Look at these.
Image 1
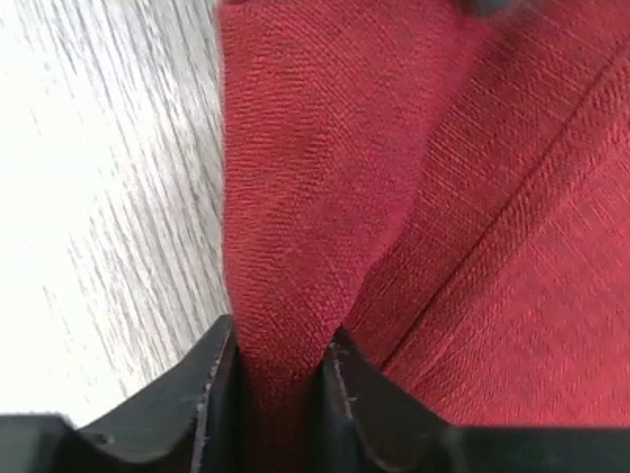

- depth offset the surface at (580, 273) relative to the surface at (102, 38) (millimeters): 23
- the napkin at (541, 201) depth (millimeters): 151
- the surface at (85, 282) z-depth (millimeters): 145
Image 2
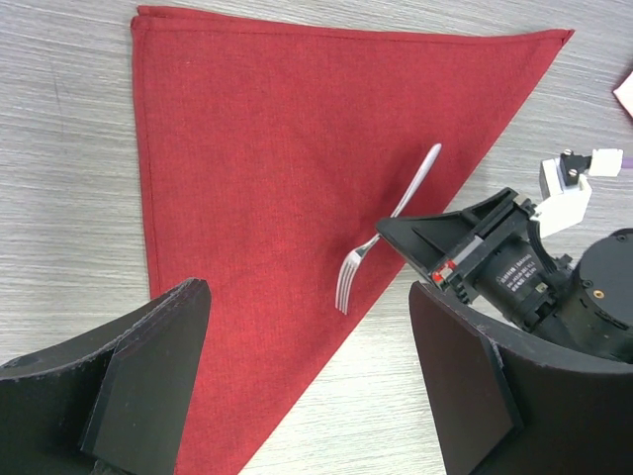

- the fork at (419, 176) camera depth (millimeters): 411
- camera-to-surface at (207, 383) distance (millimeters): 360
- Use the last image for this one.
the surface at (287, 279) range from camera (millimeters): 380
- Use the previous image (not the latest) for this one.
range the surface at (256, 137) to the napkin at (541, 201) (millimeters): 72
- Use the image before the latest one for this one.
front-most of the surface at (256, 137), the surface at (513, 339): surface at (256, 137)
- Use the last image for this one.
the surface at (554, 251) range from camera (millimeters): 484
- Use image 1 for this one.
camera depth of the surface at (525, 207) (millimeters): 151
